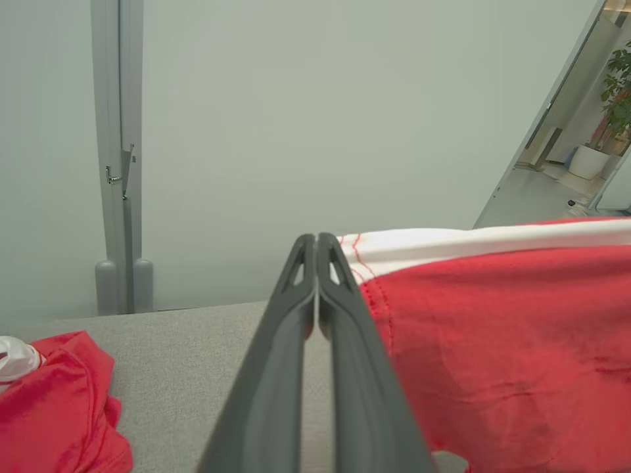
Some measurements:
Could you figure out which of point [162, 87] and point [273, 99] is farther away?
point [273, 99]
Please report the distance between the lens and point [317, 452]. Use inches.
12.4
Is point [244, 32] less than 40 inches from the camera? (Y/N)
Y
Out of point [202, 199] and point [625, 184], which is closer in?
point [202, 199]
For this image, is point [23, 241] less than 10 inches away from the camera? (Y/N)
N
Distance from point [23, 241] to point [244, 32]? Use inches.
20.8
How far is it from point [317, 452] over to point [625, 184]? Use inches.
154.0
